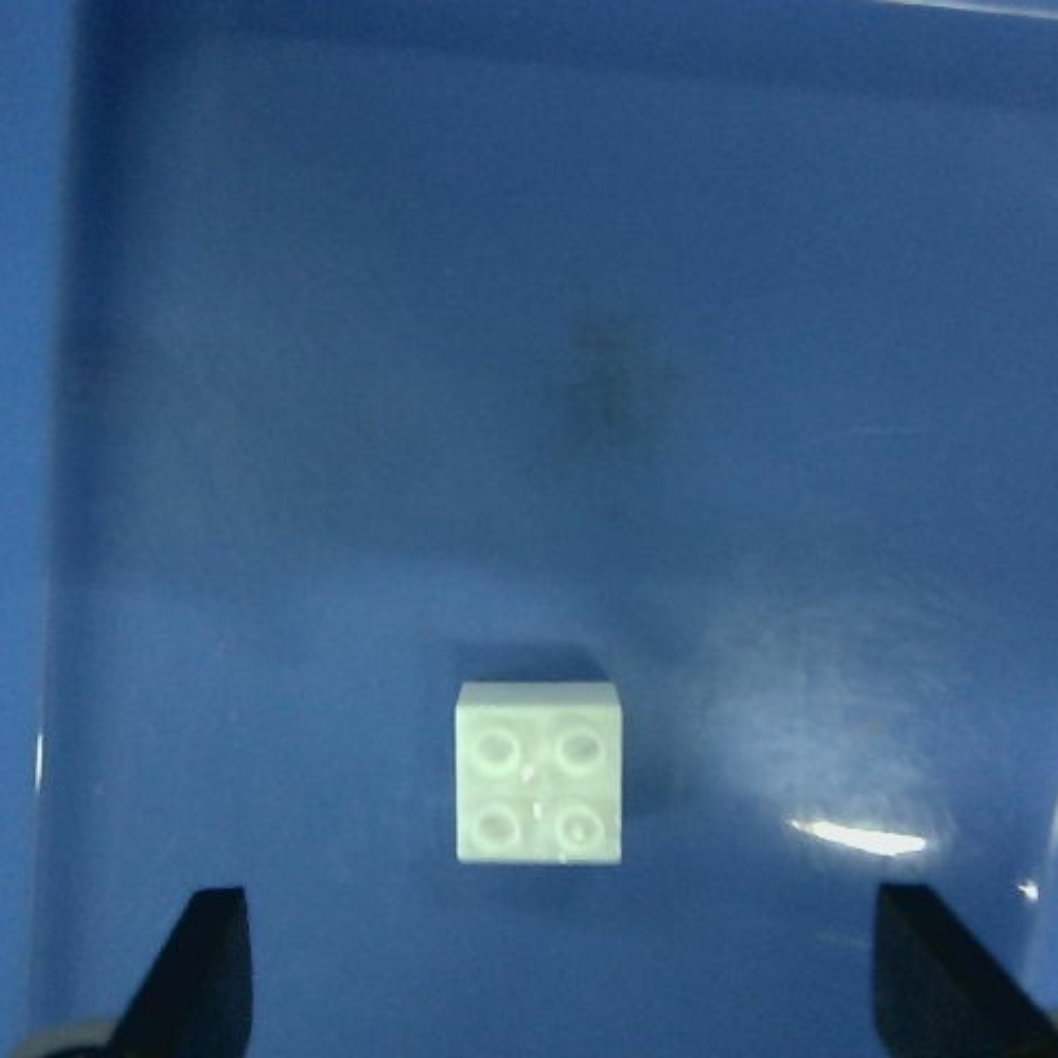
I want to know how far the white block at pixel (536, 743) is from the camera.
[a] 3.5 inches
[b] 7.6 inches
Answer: b
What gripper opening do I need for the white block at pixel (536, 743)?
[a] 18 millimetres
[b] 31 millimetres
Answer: b
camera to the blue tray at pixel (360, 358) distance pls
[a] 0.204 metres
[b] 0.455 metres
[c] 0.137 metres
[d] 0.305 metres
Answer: a
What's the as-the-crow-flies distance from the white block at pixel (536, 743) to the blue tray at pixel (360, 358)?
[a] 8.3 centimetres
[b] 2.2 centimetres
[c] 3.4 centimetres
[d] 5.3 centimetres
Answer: a
